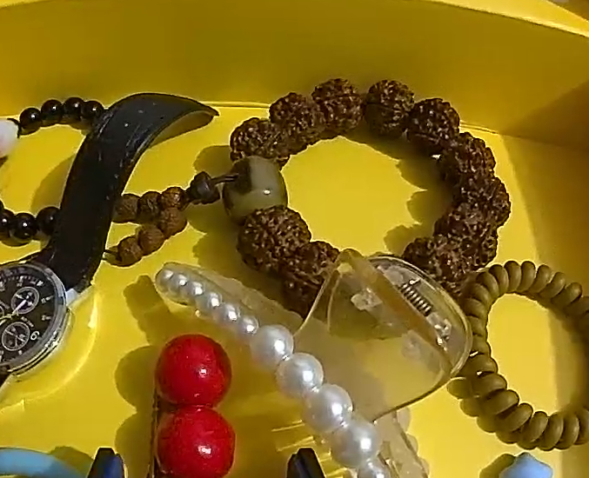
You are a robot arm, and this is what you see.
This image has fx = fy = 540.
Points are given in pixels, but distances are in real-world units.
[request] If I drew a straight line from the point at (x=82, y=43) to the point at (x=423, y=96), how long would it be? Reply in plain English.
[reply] 128 mm
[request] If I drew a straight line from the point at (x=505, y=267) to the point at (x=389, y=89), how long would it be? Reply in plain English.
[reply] 73 mm
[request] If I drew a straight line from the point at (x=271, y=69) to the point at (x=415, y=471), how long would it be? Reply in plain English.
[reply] 144 mm
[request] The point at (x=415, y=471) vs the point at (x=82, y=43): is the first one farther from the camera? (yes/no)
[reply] no
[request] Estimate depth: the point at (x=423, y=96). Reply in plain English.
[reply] Looks like 195 mm.
